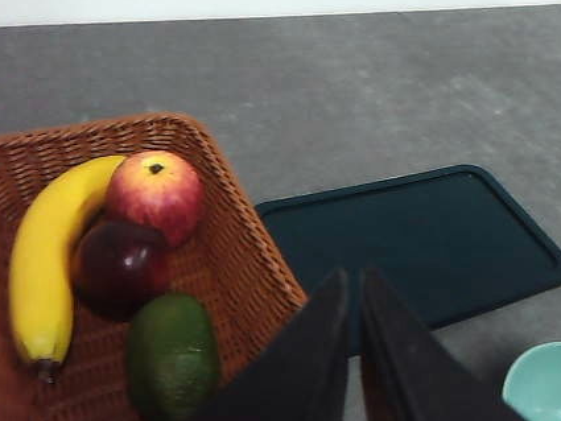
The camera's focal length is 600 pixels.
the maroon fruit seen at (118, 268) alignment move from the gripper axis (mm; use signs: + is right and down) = [-154, 142]
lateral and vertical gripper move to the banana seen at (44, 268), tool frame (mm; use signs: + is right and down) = [-203, 143]
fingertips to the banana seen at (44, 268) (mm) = 340
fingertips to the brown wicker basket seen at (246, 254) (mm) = 326
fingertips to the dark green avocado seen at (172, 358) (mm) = 267
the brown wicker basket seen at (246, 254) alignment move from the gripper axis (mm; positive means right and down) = [-80, 158]
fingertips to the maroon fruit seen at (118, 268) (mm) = 311
